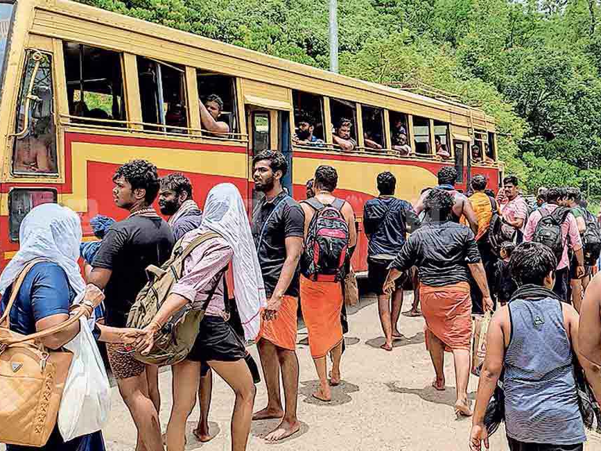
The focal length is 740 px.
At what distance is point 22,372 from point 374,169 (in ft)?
29.9

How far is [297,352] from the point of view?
335 inches

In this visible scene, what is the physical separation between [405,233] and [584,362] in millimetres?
5363

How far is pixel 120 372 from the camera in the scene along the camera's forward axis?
4444 millimetres

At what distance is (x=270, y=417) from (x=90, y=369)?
2.76 metres

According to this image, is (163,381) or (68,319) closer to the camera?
(68,319)

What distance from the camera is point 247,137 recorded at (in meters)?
8.99

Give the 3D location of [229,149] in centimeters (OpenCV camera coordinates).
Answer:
(-84, -89, 870)

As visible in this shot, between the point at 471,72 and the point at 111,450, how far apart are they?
119 ft

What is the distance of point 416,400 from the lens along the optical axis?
662 cm

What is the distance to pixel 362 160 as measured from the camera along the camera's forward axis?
455 inches

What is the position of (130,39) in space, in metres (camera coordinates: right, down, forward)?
(-1.71, -1.87, 7.53)

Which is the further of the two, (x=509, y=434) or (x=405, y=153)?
(x=405, y=153)

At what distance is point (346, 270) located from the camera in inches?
272

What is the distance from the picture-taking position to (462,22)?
46.8 metres

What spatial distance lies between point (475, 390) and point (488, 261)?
2.53 metres

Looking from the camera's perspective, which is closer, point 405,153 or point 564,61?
point 405,153

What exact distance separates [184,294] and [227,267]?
1.42 feet

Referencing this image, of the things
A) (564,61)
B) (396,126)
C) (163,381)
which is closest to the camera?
(163,381)

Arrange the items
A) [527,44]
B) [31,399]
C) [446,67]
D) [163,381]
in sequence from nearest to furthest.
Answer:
[31,399] < [163,381] < [446,67] < [527,44]

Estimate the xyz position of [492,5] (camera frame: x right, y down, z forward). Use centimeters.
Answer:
(1220, -1399, 4633)

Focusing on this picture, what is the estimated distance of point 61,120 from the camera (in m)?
6.84

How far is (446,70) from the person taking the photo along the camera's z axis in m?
28.9
